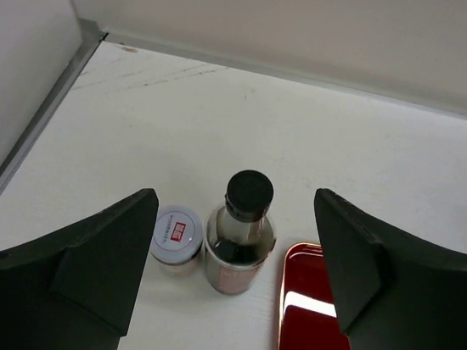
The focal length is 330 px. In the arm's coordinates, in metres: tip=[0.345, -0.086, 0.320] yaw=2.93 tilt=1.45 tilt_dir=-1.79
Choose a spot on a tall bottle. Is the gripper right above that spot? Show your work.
Tall bottle: at (239, 230)
Spot straight below the gripper: (210, 307)
Gap right in the picture ≈ 0.012 m
Gap up in the picture ≈ 0.020 m
Picture right, in the arm's axes = (cos(yaw), sin(yaw)) = (cos(2.93), sin(2.93)) = (-0.978, 0.210)
Picture up, in the arm's axes = (-sin(yaw), cos(yaw)) = (-0.210, -0.978)
Move = gap right · picture right + gap up · picture up = 0.012 · (-0.978, 0.210) + 0.020 · (-0.210, -0.978) = (-0.016, -0.017) m
Target = tip + move = (0.345, -0.086) + (-0.016, -0.017) = (0.329, -0.103) m
Length of the move = √((-0.016)² + (-0.017)²) = 0.023 m
Lined up (within 0.02 m)? 0.023 ≥ 0.02, so no
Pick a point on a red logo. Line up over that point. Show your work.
Red logo: at (177, 236)
Spot straight below the gripper: (210, 307)
Gap right in the picture ≈ -0.043 m
Gap up in the picture ≈ 0.055 m
Picture right, in the arm's axes = (cos(yaw), sin(yaw)) = (cos(2.93), sin(2.93)) = (-0.978, 0.210)
Picture up, in the arm's axes = (-sin(yaw), cos(yaw)) = (-0.210, -0.978)
Move = gap right · picture right + gap up · picture up = -0.043 · (-0.978, 0.210) + 0.055 · (-0.210, -0.978) = (0.031, -0.063) m
Target = tip + move = (0.345, -0.086) + (0.031, -0.063) = (0.376, -0.149) m
Length of the move = √(0.031² + (-0.063)²) = 0.070 m
Lined up before the move (within 0.02 m)? 0.070 ≥ 0.02, so no
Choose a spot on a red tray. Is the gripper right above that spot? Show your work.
Red tray: at (311, 333)
Spot straight below the gripper: (210, 307)
Gap right in the picture ≈ 0.123 m
Gap up in the picture ≈ -0.029 m
Picture right, in the arm's axes = (cos(yaw), sin(yaw)) = (cos(2.93), sin(2.93)) = (-0.978, 0.210)
Picture up, in the arm's axes = (-sin(yaw), cos(yaw)) = (-0.210, -0.978)
Move = gap right · picture right + gap up · picture up = 0.123 · (-0.978, 0.210) + (-0.029) · (-0.210, -0.978) = (-0.114, 0.054) m
Target = tip + move = (0.345, -0.086) + (-0.114, 0.054) = (0.231, -0.032) m
Length of the move = √((-0.114)² + 0.054²) = 0.126 m
Lined up (within 0.02 m)? 0.126 ≥ 0.02, so no
